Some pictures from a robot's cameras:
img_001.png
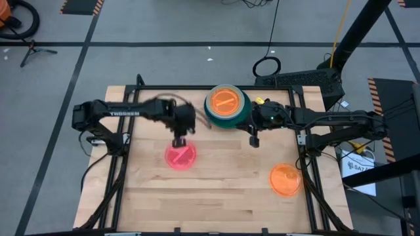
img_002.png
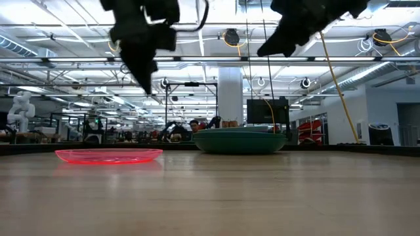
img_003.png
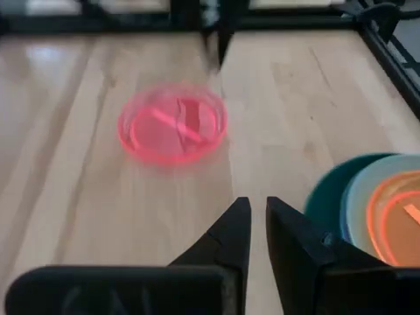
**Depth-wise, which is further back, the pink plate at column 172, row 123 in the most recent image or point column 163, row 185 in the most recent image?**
The pink plate at column 172, row 123 in the most recent image

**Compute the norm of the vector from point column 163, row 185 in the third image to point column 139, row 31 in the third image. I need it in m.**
Approximately 0.367 metres

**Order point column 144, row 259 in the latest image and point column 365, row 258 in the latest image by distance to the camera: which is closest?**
Point column 365, row 258 in the latest image

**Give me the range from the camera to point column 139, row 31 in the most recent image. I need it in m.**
Approximately 0.576 metres

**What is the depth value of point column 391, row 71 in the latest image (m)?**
Approximately 0.475 metres

